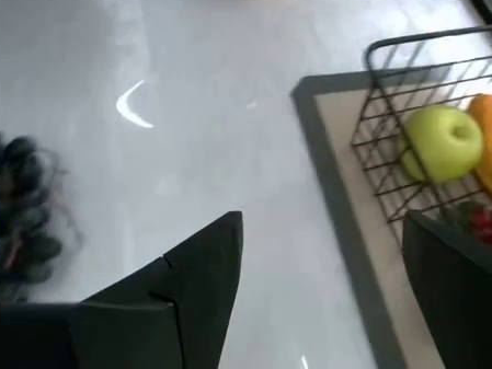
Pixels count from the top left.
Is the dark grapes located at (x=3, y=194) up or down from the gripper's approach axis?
down

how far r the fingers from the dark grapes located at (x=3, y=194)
10.0 inches

